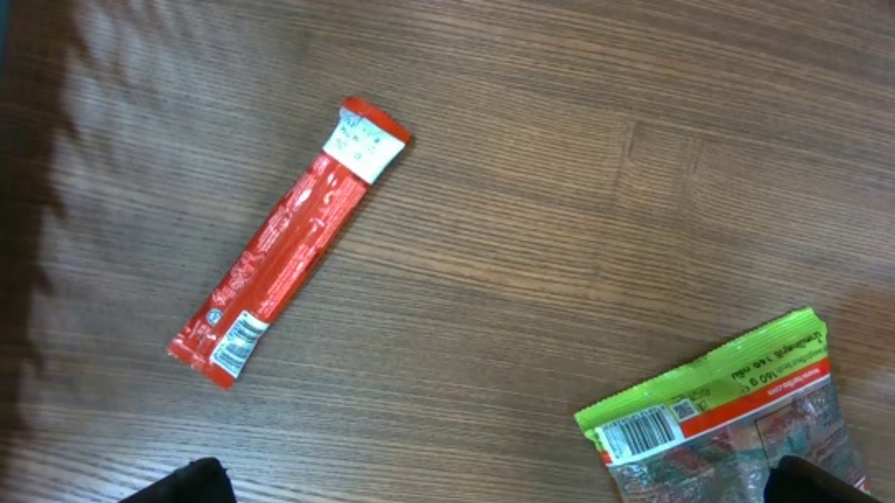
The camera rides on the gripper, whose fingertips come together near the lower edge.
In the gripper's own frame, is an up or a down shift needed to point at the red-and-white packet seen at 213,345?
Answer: Down
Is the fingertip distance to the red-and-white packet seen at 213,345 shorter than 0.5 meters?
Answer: Yep
